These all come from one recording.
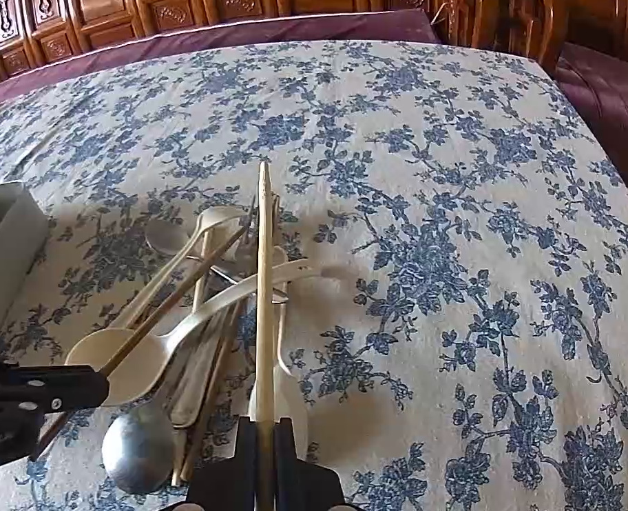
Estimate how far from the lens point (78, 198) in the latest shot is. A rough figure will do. 15 in
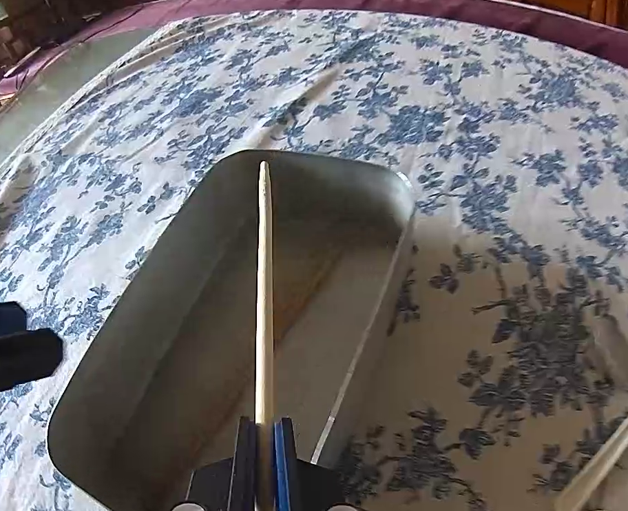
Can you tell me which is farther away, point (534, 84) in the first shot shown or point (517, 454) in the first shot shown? point (534, 84) in the first shot shown
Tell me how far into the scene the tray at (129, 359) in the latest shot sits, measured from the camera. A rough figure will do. 8 in
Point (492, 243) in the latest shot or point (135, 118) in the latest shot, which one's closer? point (492, 243) in the latest shot
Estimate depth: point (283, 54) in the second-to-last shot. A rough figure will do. 22 in
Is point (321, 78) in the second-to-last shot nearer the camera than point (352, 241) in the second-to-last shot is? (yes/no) no
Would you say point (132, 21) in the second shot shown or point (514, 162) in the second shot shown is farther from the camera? point (132, 21) in the second shot shown
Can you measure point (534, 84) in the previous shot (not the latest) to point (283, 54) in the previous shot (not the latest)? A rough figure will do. 14 in
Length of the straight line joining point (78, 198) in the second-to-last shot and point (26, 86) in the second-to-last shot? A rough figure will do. 44 in
